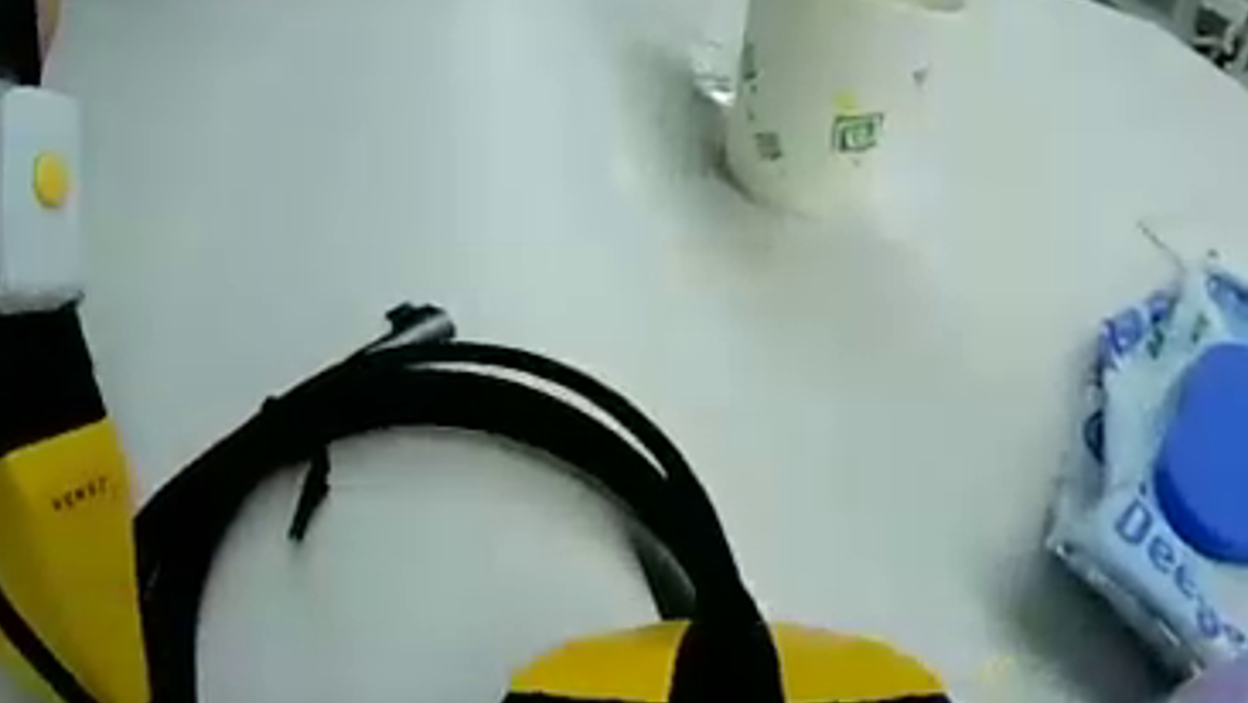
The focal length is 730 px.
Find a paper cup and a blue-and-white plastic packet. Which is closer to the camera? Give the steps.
Paper cup: pixel (847, 18), depth ≈ 19.8 cm
Blue-and-white plastic packet: pixel (1198, 602), depth ≈ 13.1 cm
Compare the depths: 13.1 < 19.8
Answer: blue-and-white plastic packet
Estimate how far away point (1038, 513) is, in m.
0.176
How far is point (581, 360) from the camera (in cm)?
18.3
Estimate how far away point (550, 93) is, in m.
0.281
